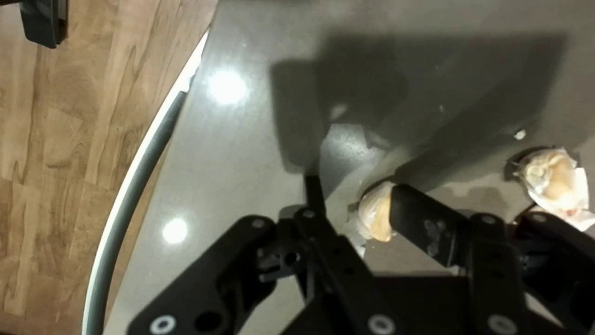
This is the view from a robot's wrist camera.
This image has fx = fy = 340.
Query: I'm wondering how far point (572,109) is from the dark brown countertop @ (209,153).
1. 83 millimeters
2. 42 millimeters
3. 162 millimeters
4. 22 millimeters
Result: 3. 162 millimeters
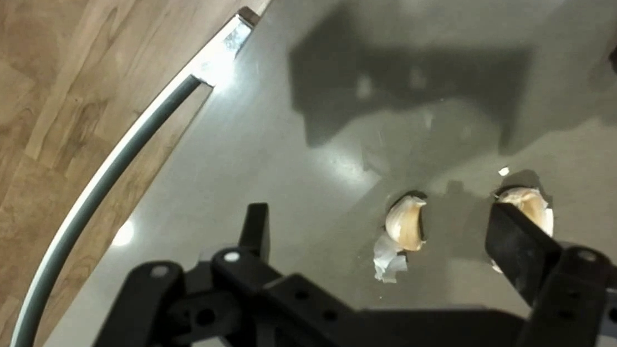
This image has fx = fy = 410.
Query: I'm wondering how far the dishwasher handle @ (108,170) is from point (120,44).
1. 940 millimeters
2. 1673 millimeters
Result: 1. 940 millimeters
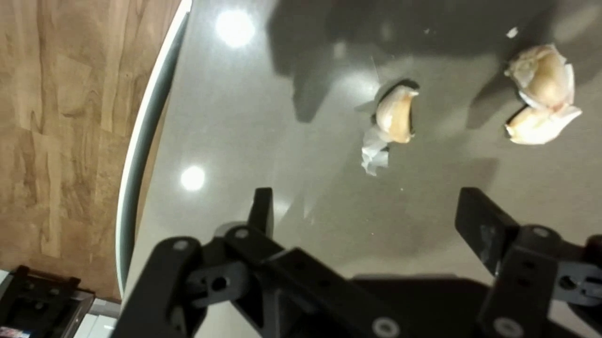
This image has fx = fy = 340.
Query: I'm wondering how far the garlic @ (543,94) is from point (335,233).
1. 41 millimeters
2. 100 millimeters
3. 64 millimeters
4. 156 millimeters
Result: 4. 156 millimeters
